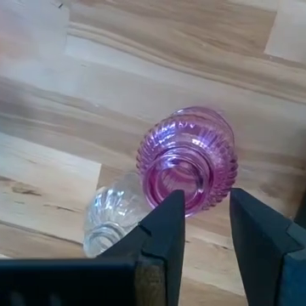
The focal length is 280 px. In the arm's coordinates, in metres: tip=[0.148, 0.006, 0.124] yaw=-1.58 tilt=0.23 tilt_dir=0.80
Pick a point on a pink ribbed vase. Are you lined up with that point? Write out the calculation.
Pink ribbed vase: at (186, 159)
Going straight down, the gripper lands at: (212, 185)
Offset right in the picture ≈ -0.013 m
Offset up in the picture ≈ 0.011 m
Picture right, in the arm's axes = (cos(yaw), sin(yaw)) = (cos(-1.58), sin(-1.58)) = (-0.009, -1.000)
Picture up, in the arm's axes = (-sin(yaw), cos(yaw)) = (1.000, -0.009)
Move = offset right × picture right + offset up × picture up = -0.013 × (-0.009, -1.000) + 0.011 × (1.000, -0.009) = (0.011, 0.013) m
New position = tip + move = (0.148, 0.006) + (0.011, 0.013) = (0.159, 0.019) m
Length of the move = √(0.011² + 0.013²) = 0.017 m
Lined up (within 0.02 m)? 0.017 < 0.02, so yes
